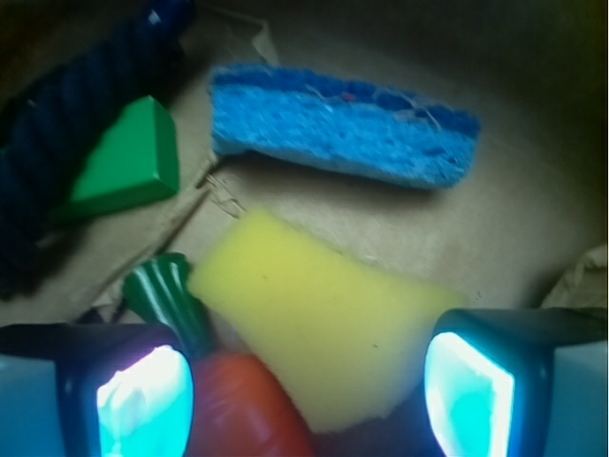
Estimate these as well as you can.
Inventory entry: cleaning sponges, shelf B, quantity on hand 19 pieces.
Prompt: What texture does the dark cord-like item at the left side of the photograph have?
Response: It has a twisted, ropelike texture.

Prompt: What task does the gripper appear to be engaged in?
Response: The gripper appears to be reaching towards a group of assorted objects, possibly to pick one up.

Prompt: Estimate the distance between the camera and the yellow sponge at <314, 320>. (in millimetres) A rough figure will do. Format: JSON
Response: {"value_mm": 68}

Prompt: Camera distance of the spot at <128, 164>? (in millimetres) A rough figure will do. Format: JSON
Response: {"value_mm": 91}

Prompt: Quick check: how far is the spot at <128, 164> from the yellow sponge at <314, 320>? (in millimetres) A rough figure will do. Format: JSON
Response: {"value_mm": 70}

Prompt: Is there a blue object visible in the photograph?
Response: Yes, there is.

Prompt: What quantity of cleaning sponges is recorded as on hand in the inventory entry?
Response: 19 pieces

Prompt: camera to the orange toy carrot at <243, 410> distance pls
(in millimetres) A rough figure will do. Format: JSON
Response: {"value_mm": 71}

